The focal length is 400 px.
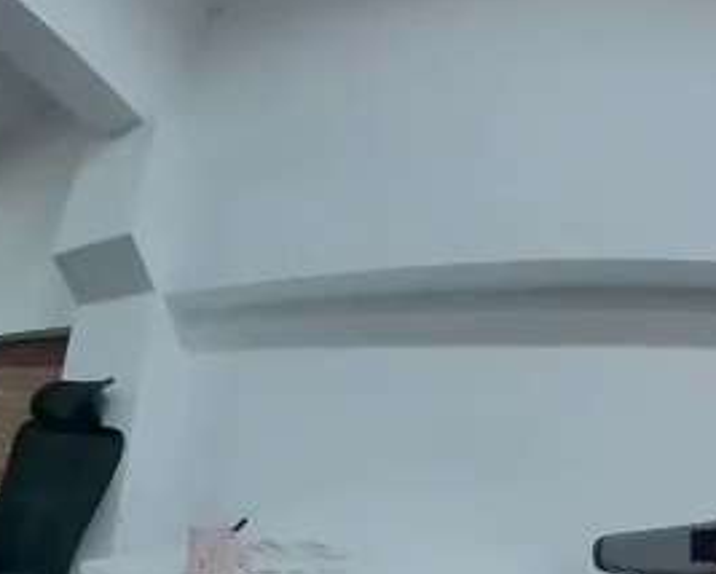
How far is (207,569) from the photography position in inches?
20.42

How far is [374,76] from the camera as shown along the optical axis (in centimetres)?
140.0

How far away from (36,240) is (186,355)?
1206mm

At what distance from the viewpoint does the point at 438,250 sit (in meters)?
1.065

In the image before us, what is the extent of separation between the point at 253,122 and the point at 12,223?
63.78 inches

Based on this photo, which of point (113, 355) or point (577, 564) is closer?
point (577, 564)

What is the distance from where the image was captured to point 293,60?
156.0cm

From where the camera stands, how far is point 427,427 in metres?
1.035

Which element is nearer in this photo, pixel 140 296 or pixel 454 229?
pixel 454 229

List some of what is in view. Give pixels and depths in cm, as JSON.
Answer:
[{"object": "pen holder", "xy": [218, 553], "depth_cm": 54.0}]

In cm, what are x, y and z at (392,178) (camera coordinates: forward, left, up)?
(119.6, -10.3, 30.5)

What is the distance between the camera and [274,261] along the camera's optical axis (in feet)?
3.821

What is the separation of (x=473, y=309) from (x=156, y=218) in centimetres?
101.4

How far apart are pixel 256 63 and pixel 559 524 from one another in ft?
6.158

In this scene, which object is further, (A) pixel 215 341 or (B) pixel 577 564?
(A) pixel 215 341

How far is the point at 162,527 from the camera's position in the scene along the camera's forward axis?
3.387 feet

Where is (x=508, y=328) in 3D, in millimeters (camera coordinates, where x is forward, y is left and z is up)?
(1101, -396, -99)

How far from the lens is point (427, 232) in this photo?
1.096m
